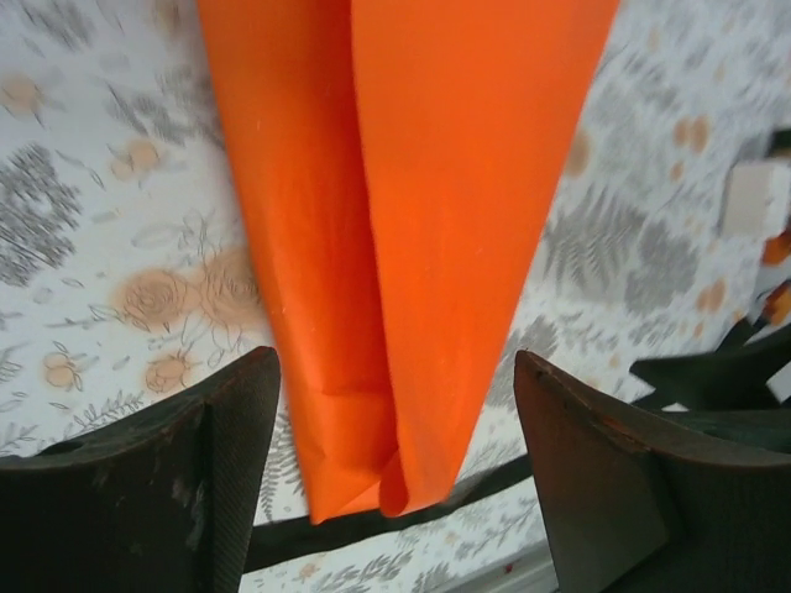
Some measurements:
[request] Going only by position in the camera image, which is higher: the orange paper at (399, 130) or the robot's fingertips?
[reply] the orange paper at (399, 130)
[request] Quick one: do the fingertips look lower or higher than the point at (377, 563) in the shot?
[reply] higher
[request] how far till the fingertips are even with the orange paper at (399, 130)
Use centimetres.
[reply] approximately 12.8 centimetres
